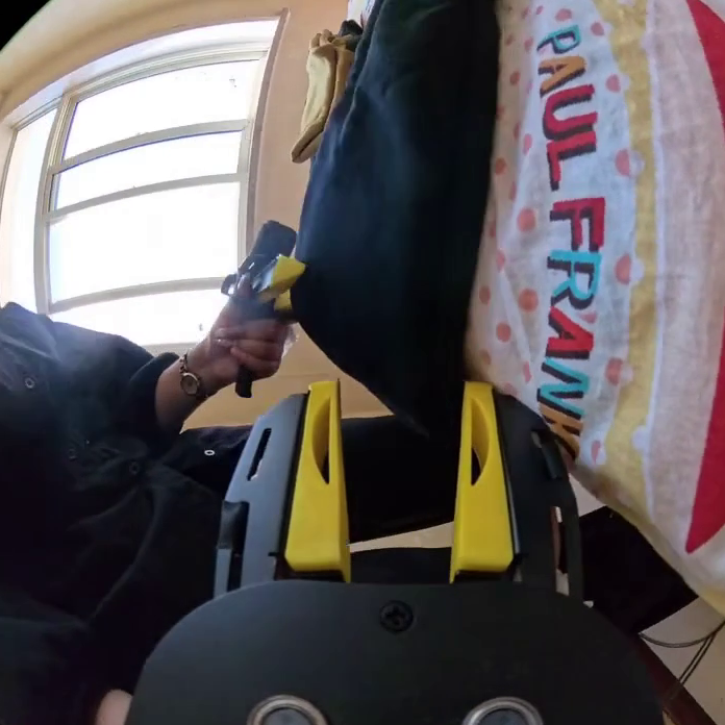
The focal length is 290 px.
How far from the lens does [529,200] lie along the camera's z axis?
0.111m

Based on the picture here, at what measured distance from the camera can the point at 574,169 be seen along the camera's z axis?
8.4cm

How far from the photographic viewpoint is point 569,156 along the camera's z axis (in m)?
0.084

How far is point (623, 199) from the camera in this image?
0.067m

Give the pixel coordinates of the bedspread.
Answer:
(708, 246)

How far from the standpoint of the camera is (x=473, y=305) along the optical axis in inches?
6.71

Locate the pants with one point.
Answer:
(406,194)

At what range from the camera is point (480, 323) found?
0.167 metres

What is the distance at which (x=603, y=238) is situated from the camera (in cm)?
7.9

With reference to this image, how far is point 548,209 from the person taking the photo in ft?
0.335

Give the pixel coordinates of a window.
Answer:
(146, 194)
